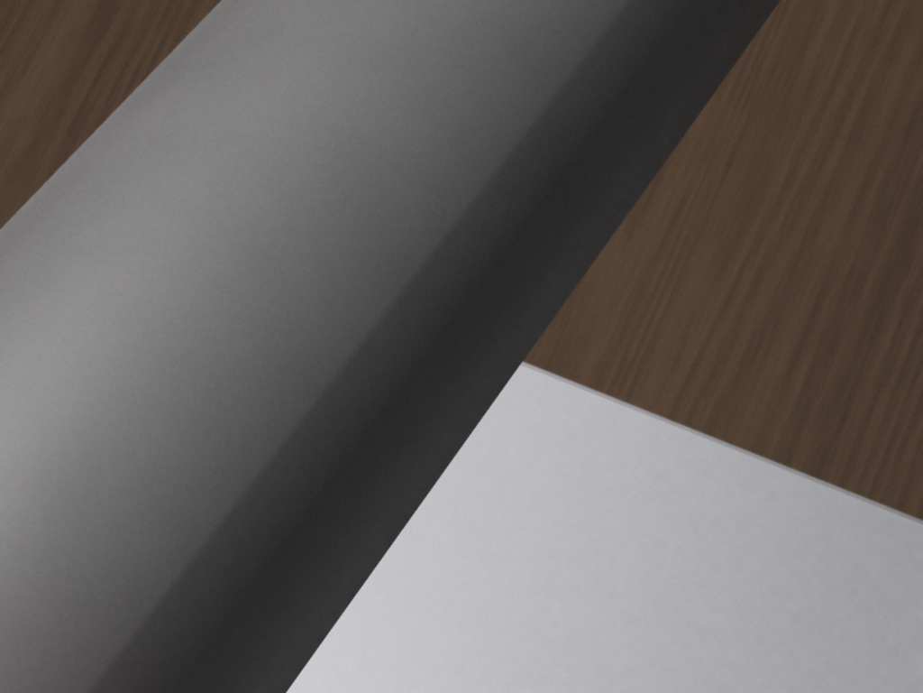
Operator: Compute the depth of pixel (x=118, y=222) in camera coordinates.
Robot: about 0.36 m
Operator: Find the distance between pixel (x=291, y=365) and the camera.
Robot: about 0.35 m
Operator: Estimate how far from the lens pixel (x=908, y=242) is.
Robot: about 1.87 m
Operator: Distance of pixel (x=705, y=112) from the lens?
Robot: about 1.91 m
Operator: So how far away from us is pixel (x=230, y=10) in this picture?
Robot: about 0.40 m
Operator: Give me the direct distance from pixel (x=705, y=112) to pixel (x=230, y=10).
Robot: about 1.52 m
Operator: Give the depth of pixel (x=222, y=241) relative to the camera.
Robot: about 0.36 m
